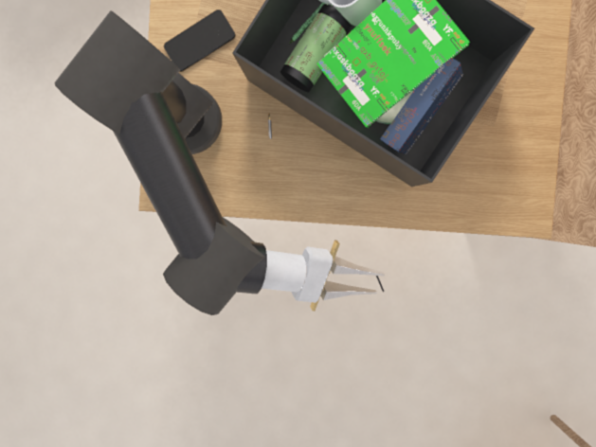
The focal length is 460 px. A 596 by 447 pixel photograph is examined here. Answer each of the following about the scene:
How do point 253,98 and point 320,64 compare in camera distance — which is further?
point 253,98

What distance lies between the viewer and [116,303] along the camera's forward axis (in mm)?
1849

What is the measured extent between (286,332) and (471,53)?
1252 millimetres

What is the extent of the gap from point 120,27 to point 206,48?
1.342ft

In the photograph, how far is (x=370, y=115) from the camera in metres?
0.80

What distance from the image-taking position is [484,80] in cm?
86.6

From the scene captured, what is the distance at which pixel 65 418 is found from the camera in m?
1.88

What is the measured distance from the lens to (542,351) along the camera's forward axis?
177.6 cm

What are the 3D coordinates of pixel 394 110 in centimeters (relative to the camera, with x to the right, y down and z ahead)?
(19.4, -22.7, 91.9)

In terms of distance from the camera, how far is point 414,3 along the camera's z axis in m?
0.75

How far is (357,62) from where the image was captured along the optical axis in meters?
0.79

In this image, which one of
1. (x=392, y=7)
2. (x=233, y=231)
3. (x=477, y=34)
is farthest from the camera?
(x=477, y=34)

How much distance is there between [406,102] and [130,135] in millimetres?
464

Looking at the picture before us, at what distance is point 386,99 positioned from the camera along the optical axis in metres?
0.78

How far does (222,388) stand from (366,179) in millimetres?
1255

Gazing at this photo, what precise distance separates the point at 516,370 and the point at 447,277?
1.472 ft

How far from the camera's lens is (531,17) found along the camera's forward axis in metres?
0.91

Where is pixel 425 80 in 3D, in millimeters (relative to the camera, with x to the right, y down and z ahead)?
(218, -244, 781)

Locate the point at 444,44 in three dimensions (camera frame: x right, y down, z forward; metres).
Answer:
(0.240, -0.291, 0.748)

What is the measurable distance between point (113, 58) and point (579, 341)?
1.90 m

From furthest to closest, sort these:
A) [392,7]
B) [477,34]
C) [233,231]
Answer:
1. [477,34]
2. [392,7]
3. [233,231]

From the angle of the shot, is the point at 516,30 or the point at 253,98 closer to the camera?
the point at 516,30
